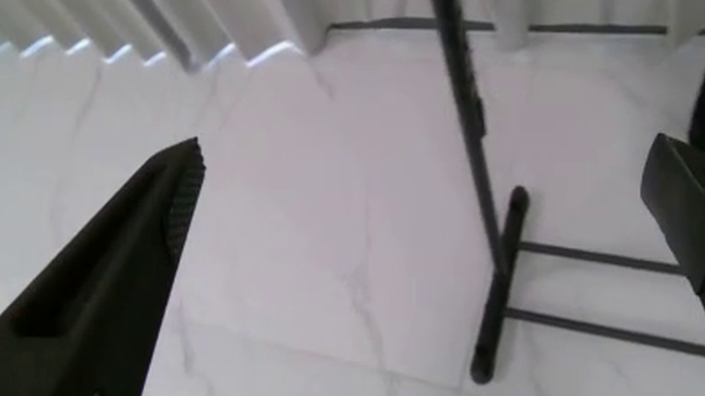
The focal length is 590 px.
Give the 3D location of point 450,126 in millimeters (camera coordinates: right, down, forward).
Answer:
(236, -170, 1390)

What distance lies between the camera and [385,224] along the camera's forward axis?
1.31 m

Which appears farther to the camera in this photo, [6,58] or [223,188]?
[6,58]

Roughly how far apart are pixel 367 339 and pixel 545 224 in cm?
43.3

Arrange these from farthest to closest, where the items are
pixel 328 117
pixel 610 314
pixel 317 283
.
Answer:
1. pixel 328 117
2. pixel 317 283
3. pixel 610 314

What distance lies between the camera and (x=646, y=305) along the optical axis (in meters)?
1.06

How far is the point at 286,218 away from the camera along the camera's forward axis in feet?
4.57

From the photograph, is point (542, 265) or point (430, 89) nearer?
point (542, 265)

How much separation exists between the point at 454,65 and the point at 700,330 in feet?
2.32

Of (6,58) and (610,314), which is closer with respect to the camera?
(610,314)

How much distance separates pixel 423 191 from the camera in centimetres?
132.2

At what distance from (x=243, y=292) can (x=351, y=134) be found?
1.516 ft

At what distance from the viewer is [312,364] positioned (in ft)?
3.91

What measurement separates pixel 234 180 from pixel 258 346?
444 millimetres

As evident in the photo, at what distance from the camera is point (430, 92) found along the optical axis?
1.46 meters

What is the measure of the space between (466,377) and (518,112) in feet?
2.05

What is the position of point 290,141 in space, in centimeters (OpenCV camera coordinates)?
(-15.6, -14.6, 151.4)

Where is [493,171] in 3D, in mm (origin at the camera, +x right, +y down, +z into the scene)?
(318, -59, 1303)

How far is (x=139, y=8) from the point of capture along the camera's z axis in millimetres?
1628

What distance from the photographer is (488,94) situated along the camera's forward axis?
141.8cm

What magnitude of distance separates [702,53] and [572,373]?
31.83 inches

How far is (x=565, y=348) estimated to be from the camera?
3.480 feet

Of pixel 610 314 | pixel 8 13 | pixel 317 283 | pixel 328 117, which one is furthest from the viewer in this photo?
pixel 8 13
